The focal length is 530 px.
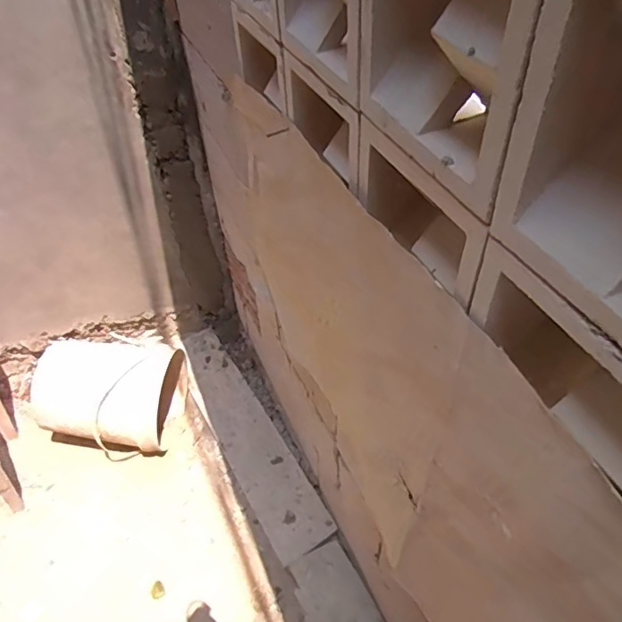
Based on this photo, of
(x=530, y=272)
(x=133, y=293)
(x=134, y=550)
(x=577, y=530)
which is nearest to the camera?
(x=530, y=272)

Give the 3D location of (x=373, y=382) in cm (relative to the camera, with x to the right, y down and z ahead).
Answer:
(8.6, 10.0, 73.0)

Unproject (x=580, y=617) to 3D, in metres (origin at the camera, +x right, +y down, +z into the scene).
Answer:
(0.227, 0.258, 0.442)

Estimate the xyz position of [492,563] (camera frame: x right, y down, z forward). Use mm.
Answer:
(193, 268, 558)

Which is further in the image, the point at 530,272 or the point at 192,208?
the point at 192,208

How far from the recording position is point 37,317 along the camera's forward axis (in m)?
1.612

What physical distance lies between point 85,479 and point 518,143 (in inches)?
60.62

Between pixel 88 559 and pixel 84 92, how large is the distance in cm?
115.9

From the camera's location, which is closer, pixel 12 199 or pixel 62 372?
pixel 12 199

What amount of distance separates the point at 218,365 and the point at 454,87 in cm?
143.8

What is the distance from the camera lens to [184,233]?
1.583 metres

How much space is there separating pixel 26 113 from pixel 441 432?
113.9 centimetres

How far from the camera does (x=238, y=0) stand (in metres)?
0.716

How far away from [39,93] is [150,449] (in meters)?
0.938

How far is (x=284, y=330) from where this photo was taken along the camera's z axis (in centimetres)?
117.3

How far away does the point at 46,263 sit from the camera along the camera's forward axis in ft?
4.807

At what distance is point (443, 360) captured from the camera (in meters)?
0.513

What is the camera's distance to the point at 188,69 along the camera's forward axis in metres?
1.228

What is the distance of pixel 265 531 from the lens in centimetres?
139.2

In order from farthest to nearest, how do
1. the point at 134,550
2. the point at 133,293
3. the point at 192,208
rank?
the point at 133,293
the point at 192,208
the point at 134,550

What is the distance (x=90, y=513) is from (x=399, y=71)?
143.0 centimetres

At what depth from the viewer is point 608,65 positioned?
11.80 inches

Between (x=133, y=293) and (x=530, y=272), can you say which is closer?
(x=530, y=272)
